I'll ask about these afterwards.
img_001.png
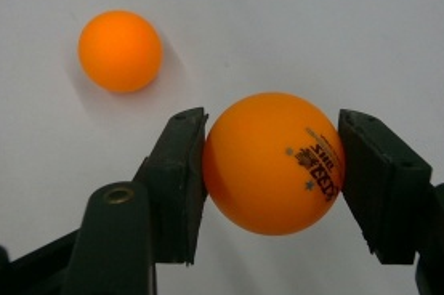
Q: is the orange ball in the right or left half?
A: left
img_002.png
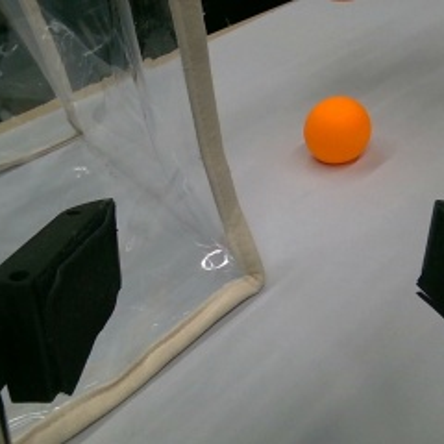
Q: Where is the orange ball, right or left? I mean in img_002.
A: right
